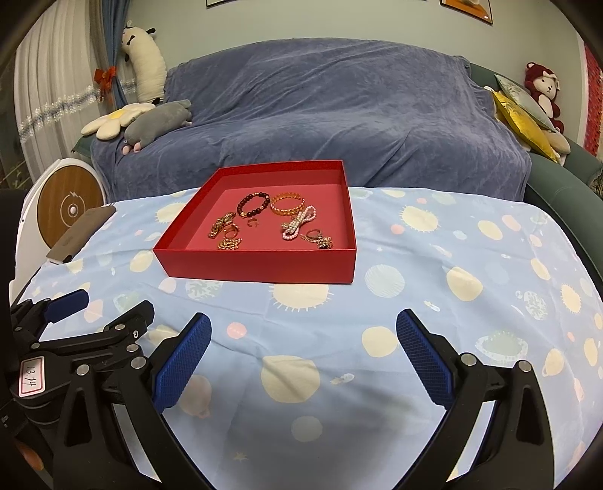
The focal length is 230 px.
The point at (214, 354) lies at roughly 8 in from the camera.
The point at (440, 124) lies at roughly 31 in from the camera.
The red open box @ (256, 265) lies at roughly 10 in from the camera.
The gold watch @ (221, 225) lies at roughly 13 in from the camera.
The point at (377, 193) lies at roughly 16 in from the camera.
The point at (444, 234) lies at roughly 12 in from the camera.
